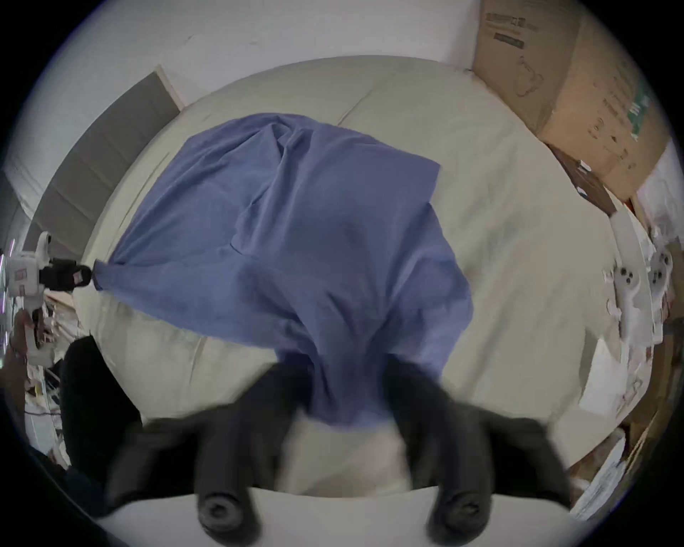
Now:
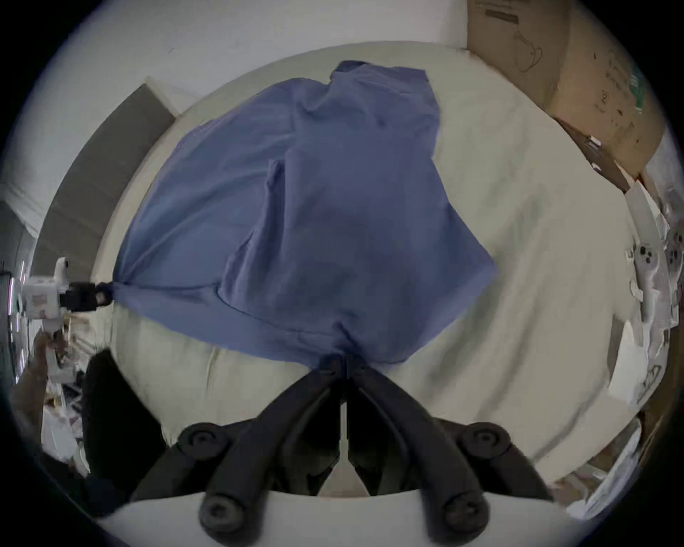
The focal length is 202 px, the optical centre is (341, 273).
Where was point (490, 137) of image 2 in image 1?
[474, 160]
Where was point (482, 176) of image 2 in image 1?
[459, 197]
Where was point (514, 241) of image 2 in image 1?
[483, 258]
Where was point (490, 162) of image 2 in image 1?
[469, 184]
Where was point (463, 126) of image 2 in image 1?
[449, 148]
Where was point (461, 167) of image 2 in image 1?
[440, 188]
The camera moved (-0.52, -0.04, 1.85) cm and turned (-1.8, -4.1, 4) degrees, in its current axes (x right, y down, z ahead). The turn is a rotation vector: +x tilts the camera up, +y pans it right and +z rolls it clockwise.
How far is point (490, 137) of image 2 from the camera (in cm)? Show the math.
Match in image 1: (474, 160)
Lens distortion: too large to triangulate
Depth by eye ≈ 16.6 cm
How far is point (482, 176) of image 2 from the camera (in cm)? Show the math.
Match in image 1: (459, 197)
Lens distortion: too large to triangulate
Depth by eye ≈ 15.3 cm
